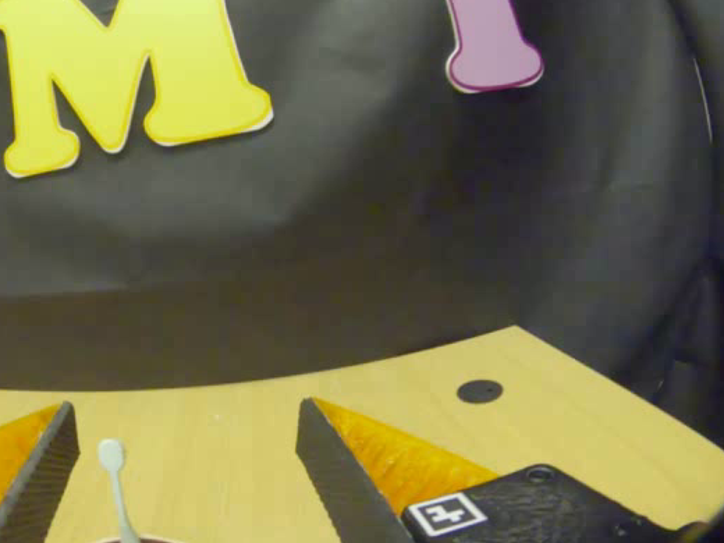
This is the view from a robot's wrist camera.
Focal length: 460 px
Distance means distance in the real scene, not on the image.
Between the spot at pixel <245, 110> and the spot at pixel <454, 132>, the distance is 10.0 inches.
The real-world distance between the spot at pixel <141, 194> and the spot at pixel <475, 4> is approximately 19.7 inches.
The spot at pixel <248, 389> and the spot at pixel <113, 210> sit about 12.4 inches from each other.
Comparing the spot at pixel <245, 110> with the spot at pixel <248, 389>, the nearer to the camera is the spot at pixel <245, 110>.
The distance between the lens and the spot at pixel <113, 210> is 17.9 inches.
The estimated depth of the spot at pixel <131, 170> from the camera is 17.7 inches.
